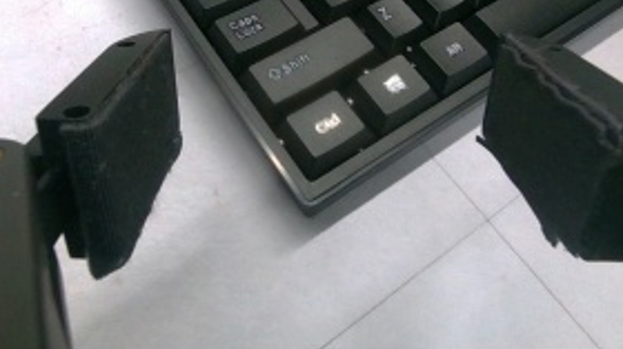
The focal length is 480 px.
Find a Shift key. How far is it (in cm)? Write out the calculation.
Pixel: (305, 70)
Edge pixels: (254, 99), (364, 36)
Size in pixels = √((364 − 254)² + (99 − 36)²) = 127 px
True size ≈ 3.8 cm
Distance = focal length × true size ÷ size in pixels = 480 × 3.8 ÷ 127 = 14.4 cm
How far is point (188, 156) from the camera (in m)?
0.141
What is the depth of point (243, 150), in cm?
14.3
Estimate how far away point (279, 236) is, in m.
0.130
